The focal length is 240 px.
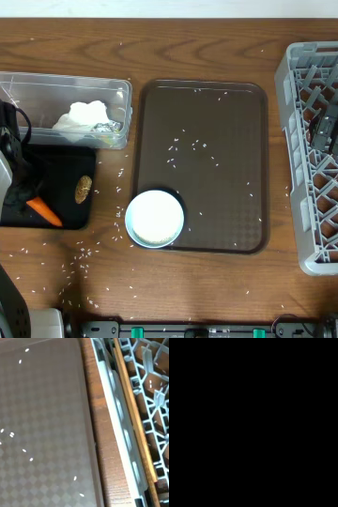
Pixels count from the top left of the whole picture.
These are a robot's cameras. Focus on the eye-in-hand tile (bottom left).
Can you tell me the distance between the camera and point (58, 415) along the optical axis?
1.270 ft

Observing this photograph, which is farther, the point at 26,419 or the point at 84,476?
the point at 26,419

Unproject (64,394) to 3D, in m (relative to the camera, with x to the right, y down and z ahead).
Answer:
(-0.031, -0.044, 0.388)

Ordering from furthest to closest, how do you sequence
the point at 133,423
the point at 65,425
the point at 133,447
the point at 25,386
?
1. the point at 25,386
2. the point at 65,425
3. the point at 133,423
4. the point at 133,447

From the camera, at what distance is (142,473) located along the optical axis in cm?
29.4

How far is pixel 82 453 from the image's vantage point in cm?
36.8

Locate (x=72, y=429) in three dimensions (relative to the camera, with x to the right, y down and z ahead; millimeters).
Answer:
(-17, 12, 377)

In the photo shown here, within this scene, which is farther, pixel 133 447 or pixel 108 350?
pixel 108 350

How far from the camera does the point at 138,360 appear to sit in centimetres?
35.2

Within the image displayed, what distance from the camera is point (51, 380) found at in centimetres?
39.8

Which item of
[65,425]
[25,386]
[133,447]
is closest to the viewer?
[133,447]

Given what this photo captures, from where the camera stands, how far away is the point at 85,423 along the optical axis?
1.219 feet

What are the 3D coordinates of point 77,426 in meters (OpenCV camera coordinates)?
(-0.010, 0.007, 0.375)

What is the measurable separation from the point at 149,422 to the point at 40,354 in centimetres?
21.6

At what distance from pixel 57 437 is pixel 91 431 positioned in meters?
0.057

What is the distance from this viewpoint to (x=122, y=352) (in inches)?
14.08

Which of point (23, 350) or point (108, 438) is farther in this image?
point (23, 350)

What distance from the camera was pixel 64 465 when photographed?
0.375 meters

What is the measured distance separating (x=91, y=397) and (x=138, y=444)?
0.108 metres

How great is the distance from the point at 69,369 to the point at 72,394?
4.1 cm

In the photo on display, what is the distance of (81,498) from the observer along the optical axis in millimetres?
361

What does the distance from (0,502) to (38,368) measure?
232 mm

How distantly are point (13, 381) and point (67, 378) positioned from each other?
0.321 ft
